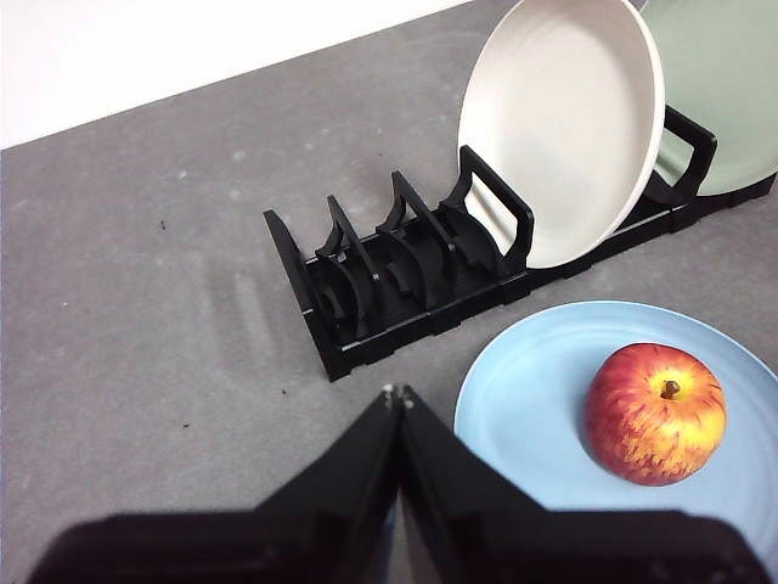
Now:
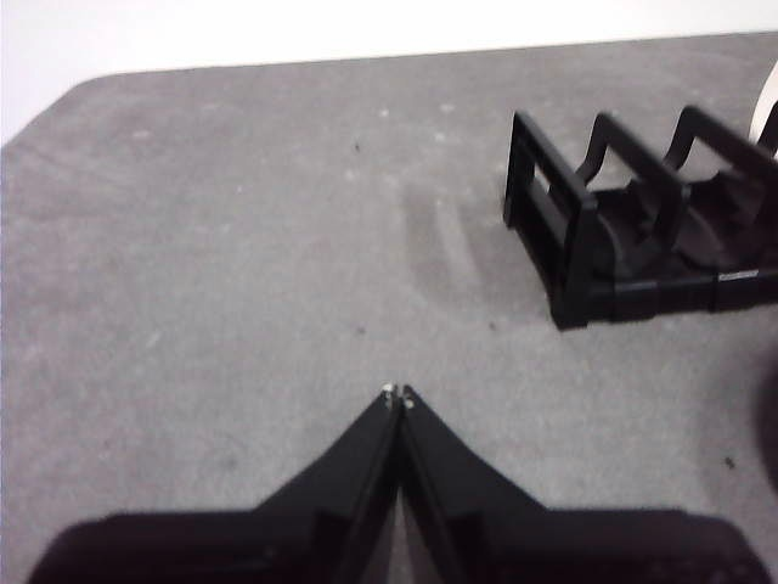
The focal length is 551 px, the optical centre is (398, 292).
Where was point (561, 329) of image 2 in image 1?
[332, 380]
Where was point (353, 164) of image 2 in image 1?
[161, 248]
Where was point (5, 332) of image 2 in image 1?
out of view
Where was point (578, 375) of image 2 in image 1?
[343, 418]
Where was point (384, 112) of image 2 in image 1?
[183, 174]
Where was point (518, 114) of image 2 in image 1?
[265, 215]
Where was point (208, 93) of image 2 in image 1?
[14, 186]
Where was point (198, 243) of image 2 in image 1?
[41, 375]
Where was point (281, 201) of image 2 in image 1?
[104, 308]
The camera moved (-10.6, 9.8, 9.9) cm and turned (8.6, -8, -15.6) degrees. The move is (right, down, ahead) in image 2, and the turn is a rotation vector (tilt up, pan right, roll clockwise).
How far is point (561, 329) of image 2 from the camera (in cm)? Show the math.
In image 1: (332, 380)
Lens distortion: small
With the camera's turn undone = (332, 380) rotated by (-8.6, 8, 15.6) degrees = (374, 454)
Shift in x = 374 - 561 = -187 px
Pixels from centre = 374 - 398 = -24 px
Depth = (focal length * move right - pixels from centre * move ahead) / shift = (551 * (-10.6) - (-24) * 9.9) / (-187) = (-5840.6 - (-237.6)) / (-187) = -5603 / (-187) = 30.0 cm
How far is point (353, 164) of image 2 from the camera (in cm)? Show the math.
In image 1: (161, 248)
Lens distortion: small
With the camera's turn undone = (161, 248) rotated by (-8.6, 8, 15.6) degrees = (257, 281)
Shift in y = 281 - 164 = 117 px
Pixels from centre = 281 - 292 = -11 px
Depth = (focal length * move down - pixels from centre * move ahead) / shift = (551 * 9.8 - (-11) * 9.9) / 117 = (5399.8 - (-108.9)) / 117 = 5508.7 / 117 = 47.1 cm
